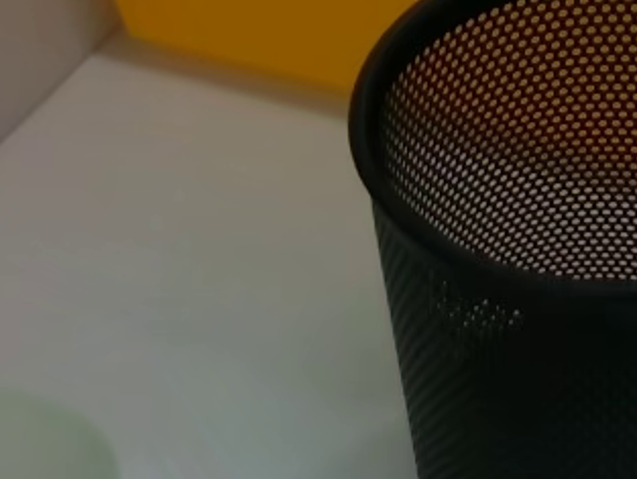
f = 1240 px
Query: What's the depth of the pen holder @ (625, 310) in this frame, in centimeters? Reply in plain English.
Result: Approximately 16.4 centimetres.
Query: What's the depth of pixel (351, 349) in this frame, in centimeters? Reply in plain English.
Result: Approximately 29.6 centimetres.
Query: What's the depth of pixel (255, 45) in this frame, in centimeters? Reply in plain English.
Result: Approximately 35.8 centimetres.
Query: What's the depth of pixel (96, 390) in this frame, in centimeters? Reply in plain English.
Result: Approximately 30.0 centimetres.
Query: What's the depth of pixel (117, 100) in this frame, in centimeters? Reply in plain English.
Result: Approximately 37.6 centimetres.
Query: What's the depth of pixel (548, 7) in this frame, in centimeters? Reply in plain English.
Result: Approximately 22.2 centimetres.
